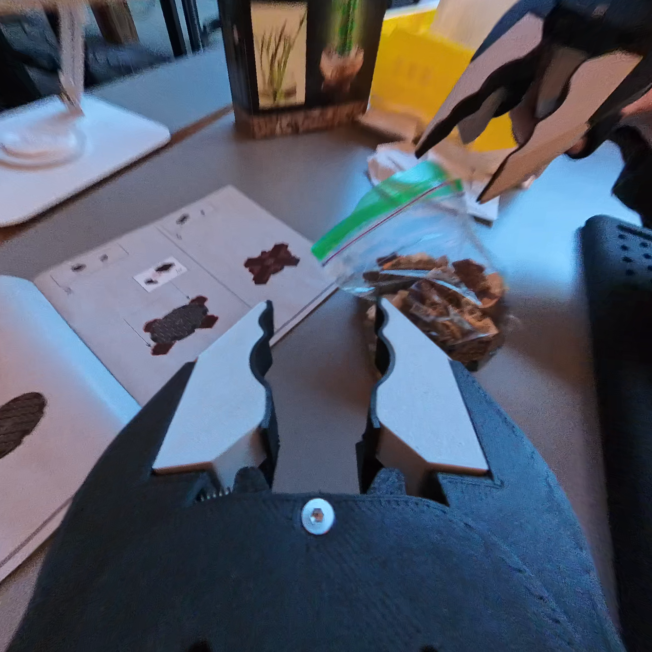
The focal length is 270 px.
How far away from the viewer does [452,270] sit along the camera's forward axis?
198 mm

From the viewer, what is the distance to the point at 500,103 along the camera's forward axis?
0.21 metres

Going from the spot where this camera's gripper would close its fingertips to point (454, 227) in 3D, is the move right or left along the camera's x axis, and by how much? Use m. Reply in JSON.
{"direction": "right", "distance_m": 0.093}

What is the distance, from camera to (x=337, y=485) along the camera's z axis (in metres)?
0.17

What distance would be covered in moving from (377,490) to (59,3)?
0.39 metres

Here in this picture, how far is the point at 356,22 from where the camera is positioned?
33.0 centimetres

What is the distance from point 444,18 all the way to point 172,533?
69.9 centimetres

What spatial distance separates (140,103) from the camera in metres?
0.38

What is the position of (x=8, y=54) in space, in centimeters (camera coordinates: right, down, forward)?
(-132.9, -113.4, 114.4)

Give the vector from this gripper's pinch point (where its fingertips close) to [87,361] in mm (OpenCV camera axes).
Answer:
(-161, 39, 32)

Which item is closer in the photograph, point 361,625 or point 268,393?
point 361,625

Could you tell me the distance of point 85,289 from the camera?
217mm

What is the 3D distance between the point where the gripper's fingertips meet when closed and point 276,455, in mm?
102

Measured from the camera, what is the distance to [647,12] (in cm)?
15.2

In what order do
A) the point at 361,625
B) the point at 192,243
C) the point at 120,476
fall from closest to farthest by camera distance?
the point at 361,625
the point at 120,476
the point at 192,243

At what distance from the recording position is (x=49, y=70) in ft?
5.47

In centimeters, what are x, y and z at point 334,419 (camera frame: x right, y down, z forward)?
(0.6, 6.5, 18.8)

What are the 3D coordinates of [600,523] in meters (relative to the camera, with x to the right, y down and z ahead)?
(0.176, 0.126, 0.175)

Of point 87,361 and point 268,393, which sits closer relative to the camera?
point 268,393

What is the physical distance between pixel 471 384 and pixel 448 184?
0.518 ft

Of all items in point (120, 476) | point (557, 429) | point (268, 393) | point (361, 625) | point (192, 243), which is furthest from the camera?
point (192, 243)

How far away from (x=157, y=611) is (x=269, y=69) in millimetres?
440

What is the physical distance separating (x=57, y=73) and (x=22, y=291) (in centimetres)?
257.7

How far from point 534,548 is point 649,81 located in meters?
0.25

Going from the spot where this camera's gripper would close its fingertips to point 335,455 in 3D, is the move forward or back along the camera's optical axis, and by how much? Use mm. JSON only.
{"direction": "forward", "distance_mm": 24}

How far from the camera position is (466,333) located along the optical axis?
0.599ft
